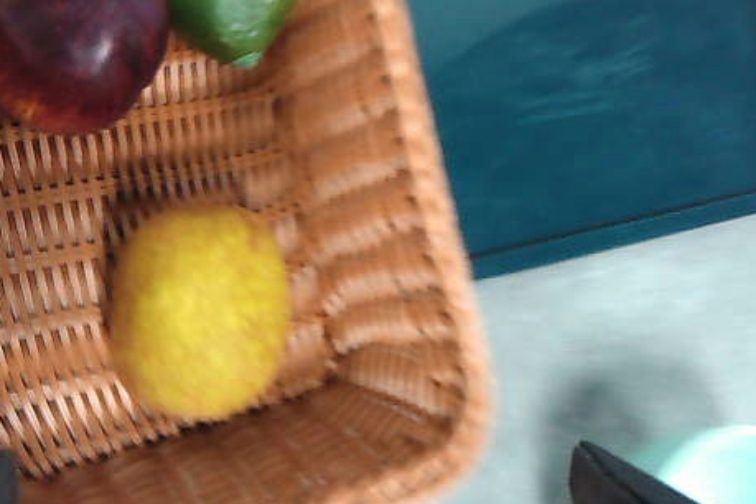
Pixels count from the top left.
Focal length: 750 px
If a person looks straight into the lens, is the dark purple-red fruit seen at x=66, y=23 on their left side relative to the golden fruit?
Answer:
no
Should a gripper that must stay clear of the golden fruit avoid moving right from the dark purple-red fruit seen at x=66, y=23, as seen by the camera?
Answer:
yes
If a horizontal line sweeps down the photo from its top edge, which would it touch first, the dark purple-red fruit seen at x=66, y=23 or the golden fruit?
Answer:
the dark purple-red fruit
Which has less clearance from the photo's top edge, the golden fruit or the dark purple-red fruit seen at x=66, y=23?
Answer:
the dark purple-red fruit
